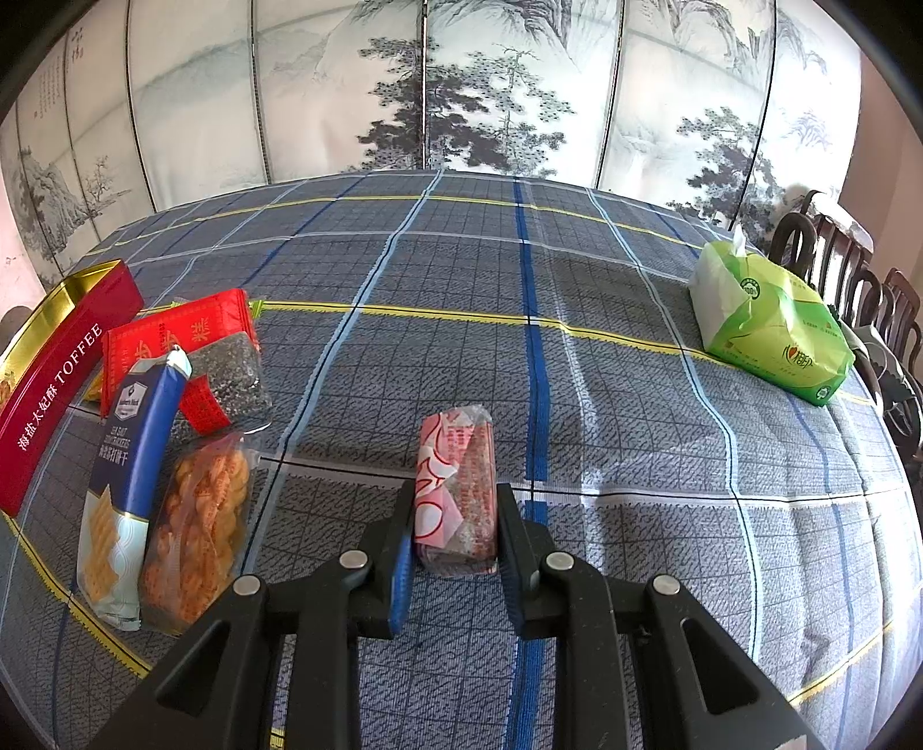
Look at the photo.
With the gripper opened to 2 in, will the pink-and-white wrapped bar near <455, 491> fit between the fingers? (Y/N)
Y.

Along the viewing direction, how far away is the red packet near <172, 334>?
Roughly 0.153 m.

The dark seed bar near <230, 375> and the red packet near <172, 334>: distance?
Just about 0.071 m.

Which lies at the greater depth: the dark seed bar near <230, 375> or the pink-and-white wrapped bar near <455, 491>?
The dark seed bar, I'd say.

